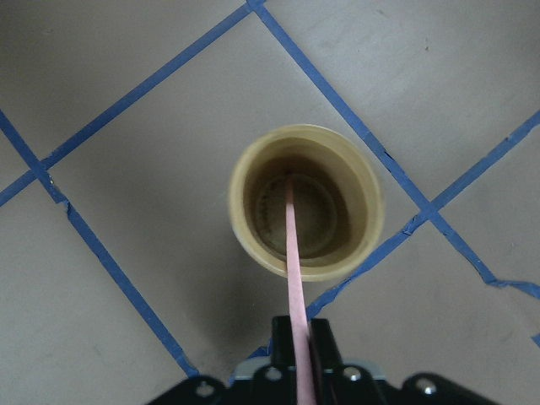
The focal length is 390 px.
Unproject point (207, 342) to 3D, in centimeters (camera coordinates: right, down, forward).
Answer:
(-5.5, 11.8, 32.1)

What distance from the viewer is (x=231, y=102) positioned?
0.34 meters

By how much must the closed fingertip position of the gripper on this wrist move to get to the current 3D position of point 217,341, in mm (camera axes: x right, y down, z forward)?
(-58, 56, 162)

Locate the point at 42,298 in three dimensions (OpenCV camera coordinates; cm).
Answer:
(-19.4, 8.2, 32.5)

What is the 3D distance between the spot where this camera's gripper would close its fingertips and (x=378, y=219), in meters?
0.11

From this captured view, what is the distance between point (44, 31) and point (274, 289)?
0.31m

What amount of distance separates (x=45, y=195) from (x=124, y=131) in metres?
0.09

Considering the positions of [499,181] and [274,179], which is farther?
[499,181]

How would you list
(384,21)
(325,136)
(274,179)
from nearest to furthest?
(325,136)
(274,179)
(384,21)

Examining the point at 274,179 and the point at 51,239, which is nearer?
the point at 274,179

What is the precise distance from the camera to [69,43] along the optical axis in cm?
34.6

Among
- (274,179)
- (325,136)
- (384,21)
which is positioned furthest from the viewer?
(384,21)

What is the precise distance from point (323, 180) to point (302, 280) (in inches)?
3.95

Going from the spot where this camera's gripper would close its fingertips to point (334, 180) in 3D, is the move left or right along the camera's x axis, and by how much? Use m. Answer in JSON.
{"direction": "right", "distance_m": 0.032}

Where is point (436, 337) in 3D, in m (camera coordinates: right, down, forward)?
(0.134, 0.114, 0.322)

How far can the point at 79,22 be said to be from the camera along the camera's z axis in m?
0.35

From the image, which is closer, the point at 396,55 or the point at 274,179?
the point at 274,179

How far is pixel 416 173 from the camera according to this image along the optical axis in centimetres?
33.5

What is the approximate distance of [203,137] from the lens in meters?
0.34

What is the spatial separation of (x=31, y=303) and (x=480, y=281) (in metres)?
0.38

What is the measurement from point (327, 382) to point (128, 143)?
0.28 metres

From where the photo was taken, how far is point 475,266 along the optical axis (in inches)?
12.87

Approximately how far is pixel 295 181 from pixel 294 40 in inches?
5.25

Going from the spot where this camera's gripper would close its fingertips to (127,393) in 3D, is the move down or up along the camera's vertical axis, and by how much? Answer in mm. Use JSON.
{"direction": "down", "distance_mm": 98}

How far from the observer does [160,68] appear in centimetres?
34.4

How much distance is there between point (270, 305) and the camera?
0.32m

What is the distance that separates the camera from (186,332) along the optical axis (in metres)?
0.32
